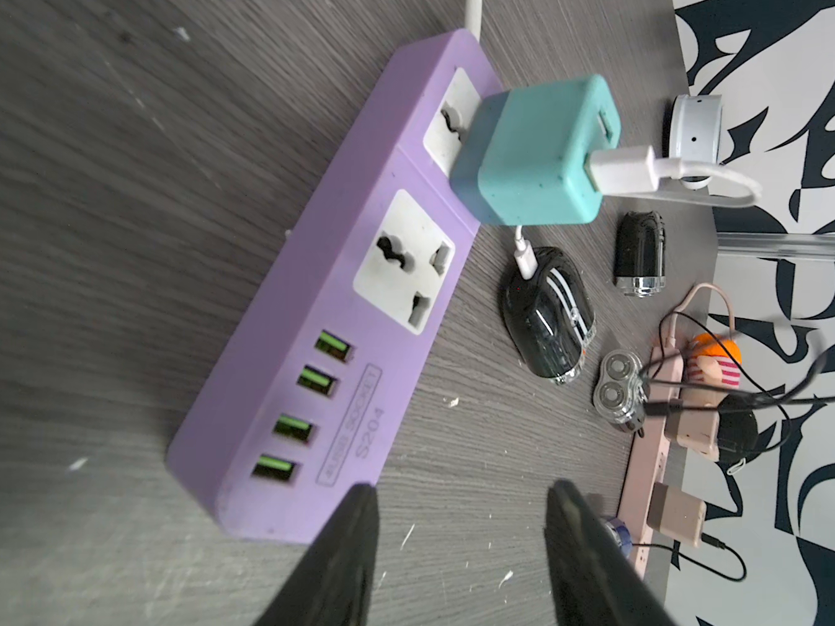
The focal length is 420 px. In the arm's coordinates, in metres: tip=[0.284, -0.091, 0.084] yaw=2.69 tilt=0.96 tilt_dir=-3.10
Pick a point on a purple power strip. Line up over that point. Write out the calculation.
Purple power strip: pixel (301, 365)
Where the gripper would land: (351, 454)
Offset right in the image: about -0.015 m
Offset up in the image: about 0.028 m
Image right, in the arm's axes = (cos(yaw), sin(yaw)) = (cos(2.69), sin(2.69)) = (-0.900, 0.436)
Image up, in the arm's axes = (-sin(yaw), cos(yaw)) = (-0.436, -0.900)
Move = offset right * image right + offset up * image up = -0.015 * (-0.900, 0.436) + 0.028 * (-0.436, -0.900) = (0.001, -0.032) m
New position = tip + move = (0.284, -0.091) + (0.001, -0.032) = (0.285, -0.123) m
Length of the move = sqrt(0.001^2 + (-0.032)^2) = 0.032 m
Lined up already (within 0.02 m)? 0.032 >= 0.02, so no
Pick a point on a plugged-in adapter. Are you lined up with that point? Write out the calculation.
Plugged-in adapter: pixel (531, 157)
Where the gripper would land: (351, 454)
Offset right in the image: about 0.041 m
Offset up in the image: about 0.080 m
Image right, in the arm's axes = (cos(yaw), sin(yaw)) = (cos(2.69), sin(2.69)) = (-0.900, 0.436)
Image up, in the arm's axes = (-sin(yaw), cos(yaw)) = (-0.436, -0.900)
Move = offset right * image right + offset up * image up = 0.041 * (-0.900, 0.436) + 0.080 * (-0.436, -0.900) = (-0.072, -0.054) m
New position = tip + move = (0.284, -0.091) + (-0.072, -0.054) = (0.212, -0.145) m
Length of the move = sqrt((-0.072)^2 + (-0.054)^2) = 0.090 m
Lined up (within 0.02 m)? 0.090 >= 0.02, so no
